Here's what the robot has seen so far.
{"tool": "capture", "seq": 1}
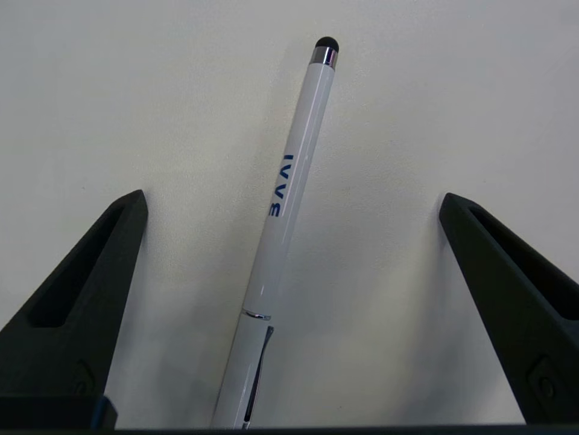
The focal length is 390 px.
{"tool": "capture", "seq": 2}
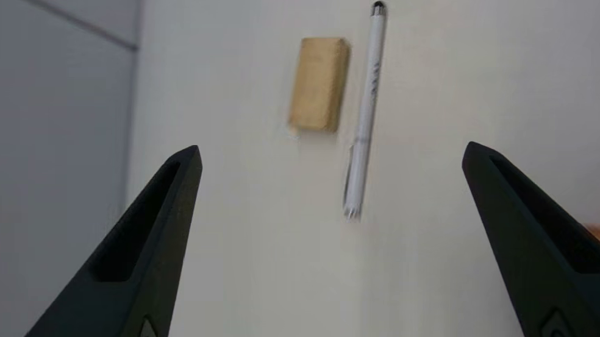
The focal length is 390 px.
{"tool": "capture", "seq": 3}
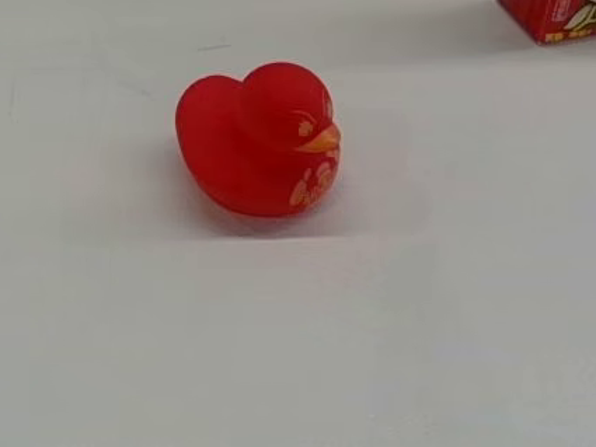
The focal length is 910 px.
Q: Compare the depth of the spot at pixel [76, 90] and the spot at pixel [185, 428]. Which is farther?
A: The spot at pixel [76, 90].
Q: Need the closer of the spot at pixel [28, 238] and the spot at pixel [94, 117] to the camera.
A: The spot at pixel [28, 238].
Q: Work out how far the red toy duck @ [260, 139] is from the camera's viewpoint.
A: 24.1 centimetres.
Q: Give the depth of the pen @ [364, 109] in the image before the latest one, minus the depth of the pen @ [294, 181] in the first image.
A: 13.6 centimetres.
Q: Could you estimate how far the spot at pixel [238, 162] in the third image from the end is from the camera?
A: 13.0 centimetres.
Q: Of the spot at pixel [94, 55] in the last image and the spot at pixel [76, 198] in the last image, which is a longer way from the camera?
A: The spot at pixel [94, 55] in the last image.
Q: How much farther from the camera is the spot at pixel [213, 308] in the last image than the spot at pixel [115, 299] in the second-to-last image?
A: 16.9 centimetres.
